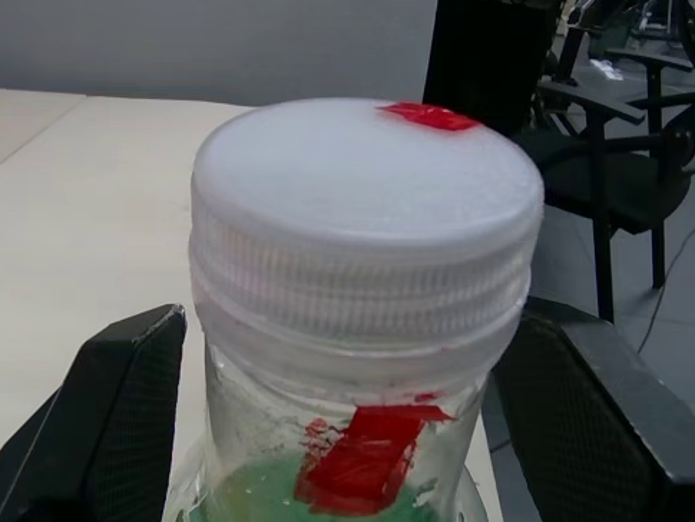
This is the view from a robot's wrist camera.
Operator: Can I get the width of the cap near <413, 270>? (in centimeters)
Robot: ~3.6 centimeters
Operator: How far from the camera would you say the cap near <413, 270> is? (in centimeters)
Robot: ~5.2 centimeters
